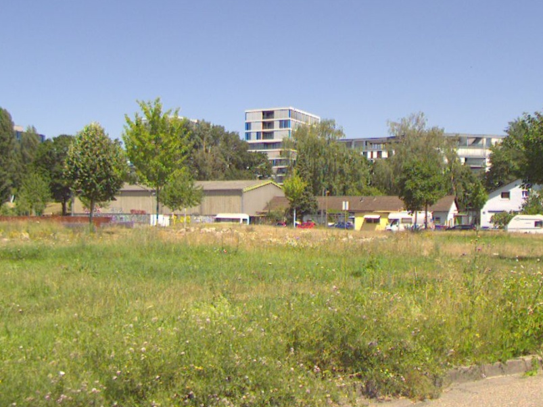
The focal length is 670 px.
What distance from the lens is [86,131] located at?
156 feet

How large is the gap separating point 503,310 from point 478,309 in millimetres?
634

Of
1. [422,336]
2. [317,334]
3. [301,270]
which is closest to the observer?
[317,334]

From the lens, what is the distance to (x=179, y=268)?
48.9ft

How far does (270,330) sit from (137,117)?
97.3 ft

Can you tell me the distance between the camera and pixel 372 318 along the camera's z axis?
6354 mm

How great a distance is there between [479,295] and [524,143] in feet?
54.0

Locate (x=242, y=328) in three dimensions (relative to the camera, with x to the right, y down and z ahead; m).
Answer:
(-0.24, 1.01, 5.54)

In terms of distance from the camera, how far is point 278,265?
51.7 ft

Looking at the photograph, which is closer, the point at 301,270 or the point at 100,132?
the point at 301,270

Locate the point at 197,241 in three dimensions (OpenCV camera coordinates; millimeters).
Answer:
(-2374, 1184, 21212)

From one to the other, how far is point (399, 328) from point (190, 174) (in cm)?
7009

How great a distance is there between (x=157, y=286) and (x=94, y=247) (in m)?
8.63

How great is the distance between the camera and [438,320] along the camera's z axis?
7.01 m

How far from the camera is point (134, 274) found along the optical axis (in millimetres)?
13025

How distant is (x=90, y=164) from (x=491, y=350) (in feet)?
141

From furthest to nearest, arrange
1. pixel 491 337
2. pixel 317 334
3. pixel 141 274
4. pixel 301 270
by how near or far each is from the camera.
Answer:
pixel 301 270 → pixel 141 274 → pixel 491 337 → pixel 317 334

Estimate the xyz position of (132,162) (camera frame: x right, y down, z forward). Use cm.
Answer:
(-734, -205, 3488)

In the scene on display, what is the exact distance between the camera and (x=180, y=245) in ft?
68.4

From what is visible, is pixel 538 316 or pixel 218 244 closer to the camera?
pixel 538 316

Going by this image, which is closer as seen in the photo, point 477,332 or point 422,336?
point 422,336

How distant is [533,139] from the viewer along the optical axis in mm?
23591

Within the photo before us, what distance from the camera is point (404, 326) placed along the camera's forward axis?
633 cm
